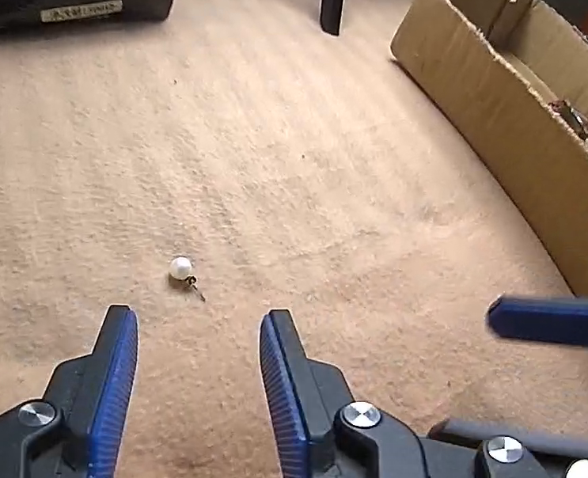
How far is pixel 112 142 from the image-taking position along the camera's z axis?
0.653 feet

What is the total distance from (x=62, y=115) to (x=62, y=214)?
0.055 meters

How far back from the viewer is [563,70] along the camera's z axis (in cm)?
35.2

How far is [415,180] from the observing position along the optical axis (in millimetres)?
249

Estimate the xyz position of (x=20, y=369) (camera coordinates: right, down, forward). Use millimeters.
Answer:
(-87, 45, 138)

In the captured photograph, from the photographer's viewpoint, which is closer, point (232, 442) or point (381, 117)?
point (232, 442)

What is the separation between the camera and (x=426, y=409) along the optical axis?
18.1 centimetres

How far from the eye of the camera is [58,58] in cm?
21.6

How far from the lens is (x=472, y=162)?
275 mm

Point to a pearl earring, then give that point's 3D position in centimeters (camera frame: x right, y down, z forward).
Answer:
[182,267], at (-4.1, 1.1, 17.6)

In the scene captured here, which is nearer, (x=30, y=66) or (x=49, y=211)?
(x=49, y=211)

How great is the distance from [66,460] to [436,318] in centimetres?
17.1

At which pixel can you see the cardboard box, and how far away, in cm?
(493, 80), 24.3 cm

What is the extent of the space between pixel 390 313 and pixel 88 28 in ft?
0.709

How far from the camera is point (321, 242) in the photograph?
208mm

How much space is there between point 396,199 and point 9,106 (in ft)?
0.627

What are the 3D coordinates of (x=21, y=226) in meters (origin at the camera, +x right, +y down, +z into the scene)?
(-0.102, -0.003, 0.164)

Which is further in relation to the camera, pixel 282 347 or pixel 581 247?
pixel 581 247

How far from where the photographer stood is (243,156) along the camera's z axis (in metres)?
0.219
